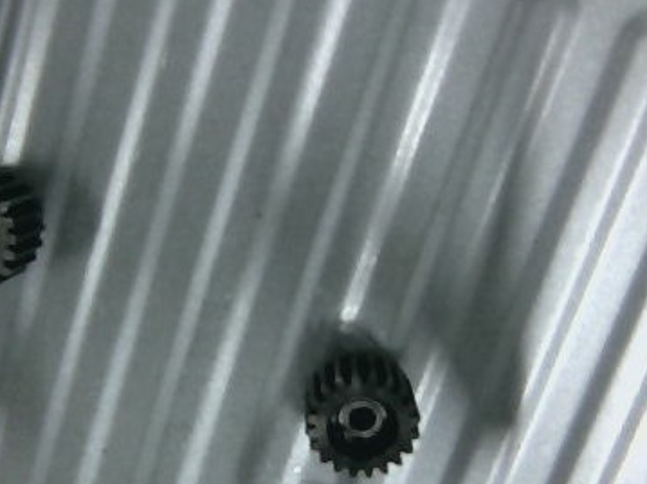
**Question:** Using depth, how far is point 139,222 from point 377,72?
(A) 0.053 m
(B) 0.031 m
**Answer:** (A)

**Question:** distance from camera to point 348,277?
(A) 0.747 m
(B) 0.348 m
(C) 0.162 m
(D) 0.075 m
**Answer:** (C)

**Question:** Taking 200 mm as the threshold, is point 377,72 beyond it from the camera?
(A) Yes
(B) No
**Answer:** (B)

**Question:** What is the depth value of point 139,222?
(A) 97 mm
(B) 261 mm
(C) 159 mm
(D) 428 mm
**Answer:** (C)

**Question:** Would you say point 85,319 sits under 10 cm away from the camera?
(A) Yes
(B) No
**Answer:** (B)

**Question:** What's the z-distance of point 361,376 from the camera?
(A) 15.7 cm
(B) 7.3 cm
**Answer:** (A)

